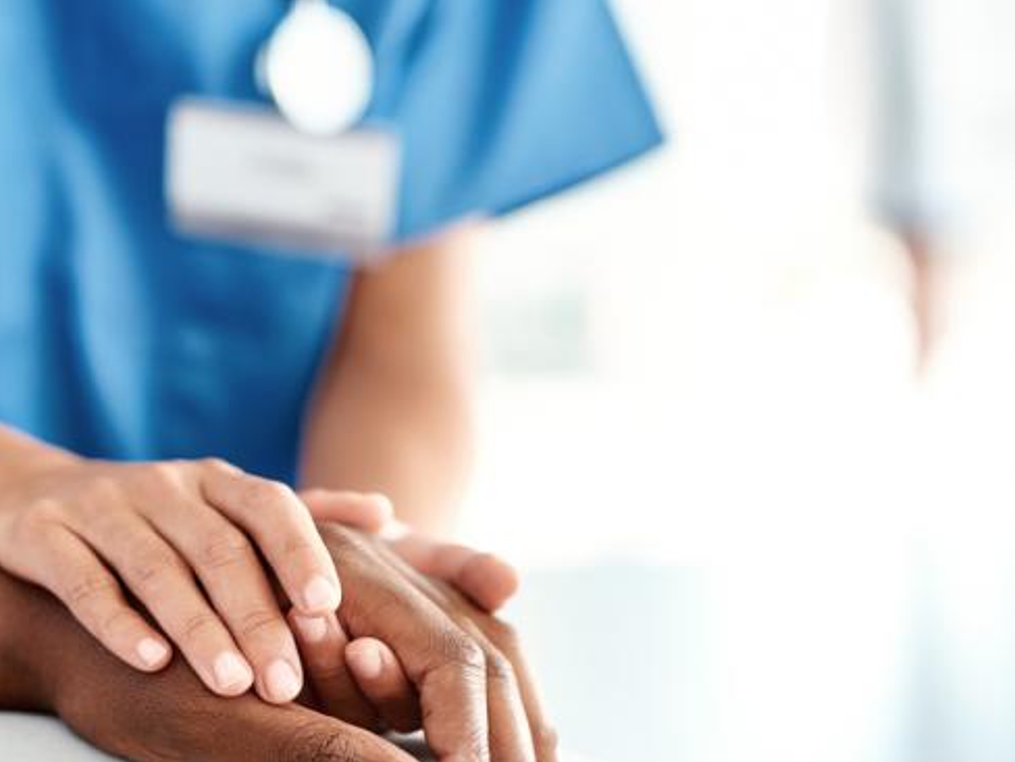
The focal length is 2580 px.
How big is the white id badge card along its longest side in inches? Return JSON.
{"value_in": 3.0}
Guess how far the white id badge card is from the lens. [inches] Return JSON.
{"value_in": 32.8}
